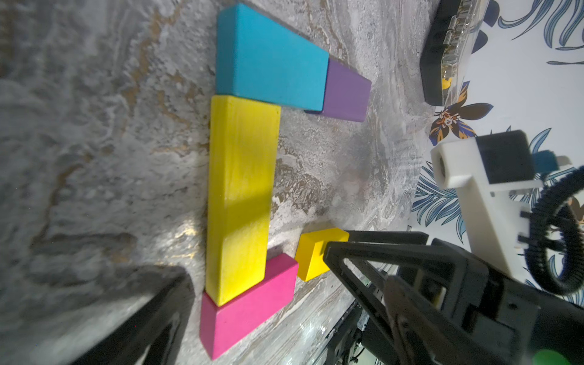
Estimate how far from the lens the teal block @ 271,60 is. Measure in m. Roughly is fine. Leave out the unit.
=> 0.09
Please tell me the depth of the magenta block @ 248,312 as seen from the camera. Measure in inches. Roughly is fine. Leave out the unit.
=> 4
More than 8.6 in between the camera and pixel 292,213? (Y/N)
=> N
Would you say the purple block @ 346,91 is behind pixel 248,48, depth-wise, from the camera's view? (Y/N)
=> Y
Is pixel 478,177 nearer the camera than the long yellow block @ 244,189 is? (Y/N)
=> N
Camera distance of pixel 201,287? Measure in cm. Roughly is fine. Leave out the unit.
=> 10
